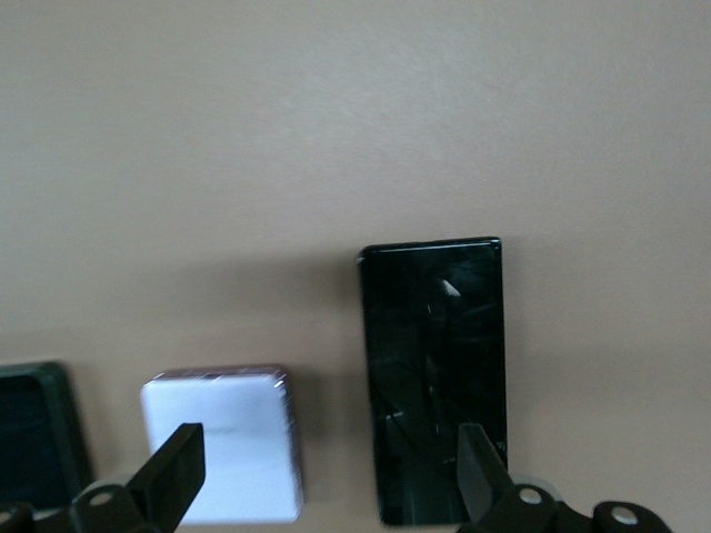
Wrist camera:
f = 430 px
Operator: For the squarish black phone seen at (x=34, y=433), what's the left/right correction for the gripper?
Robot: Left: 161 mm
Operator: Does the lavender-white phone seen at (x=222, y=444) appear on the right-hand side relative to the gripper? Answer yes or no.
Robot: No
Operator: Tell me the along-axis distance from the gripper's tips to the squarish black phone seen at (x=34, y=433).
Robot: 59 mm
Operator: Up or down from the gripper's aim in the wrist cam: how far to the squarish black phone seen at (x=34, y=433)?
Robot: Down: 29 mm
Operator: If the end effector travels 100 mm straight along where it's pointed, does it stop short of the lavender-white phone seen at (x=222, y=444)? Answer yes or no.
Robot: No
